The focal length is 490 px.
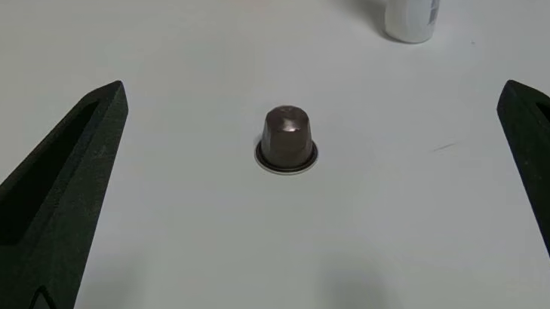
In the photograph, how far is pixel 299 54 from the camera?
373 mm

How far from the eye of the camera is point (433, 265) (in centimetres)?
23.3

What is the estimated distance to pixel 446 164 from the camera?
28.4 centimetres

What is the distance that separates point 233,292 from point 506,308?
118 mm

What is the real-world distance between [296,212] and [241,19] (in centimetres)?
22.0

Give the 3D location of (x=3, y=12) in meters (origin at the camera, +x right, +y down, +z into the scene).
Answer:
(-0.246, -0.129, 0.431)

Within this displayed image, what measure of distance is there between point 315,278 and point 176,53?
0.222 m

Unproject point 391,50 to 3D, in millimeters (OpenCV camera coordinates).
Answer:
(90, -81, 379)

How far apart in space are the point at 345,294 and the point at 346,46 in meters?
0.219

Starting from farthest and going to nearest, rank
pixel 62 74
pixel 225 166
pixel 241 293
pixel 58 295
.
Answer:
1. pixel 62 74
2. pixel 225 166
3. pixel 241 293
4. pixel 58 295

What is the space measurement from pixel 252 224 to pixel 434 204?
96 mm

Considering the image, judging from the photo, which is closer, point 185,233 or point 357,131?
point 185,233

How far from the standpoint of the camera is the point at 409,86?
34.1 cm

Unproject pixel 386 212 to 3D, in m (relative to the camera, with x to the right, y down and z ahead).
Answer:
(0.058, 0.029, 0.257)

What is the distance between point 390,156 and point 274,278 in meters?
0.106

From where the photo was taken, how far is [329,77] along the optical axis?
1.155 ft

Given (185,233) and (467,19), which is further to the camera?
(467,19)

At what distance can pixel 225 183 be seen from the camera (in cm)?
27.3

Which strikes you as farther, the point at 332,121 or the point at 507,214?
the point at 332,121

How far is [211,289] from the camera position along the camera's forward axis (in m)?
0.224

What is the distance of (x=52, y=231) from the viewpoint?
0.086m

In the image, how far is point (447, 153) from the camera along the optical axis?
0.291m

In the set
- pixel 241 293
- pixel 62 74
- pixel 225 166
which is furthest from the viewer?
pixel 62 74
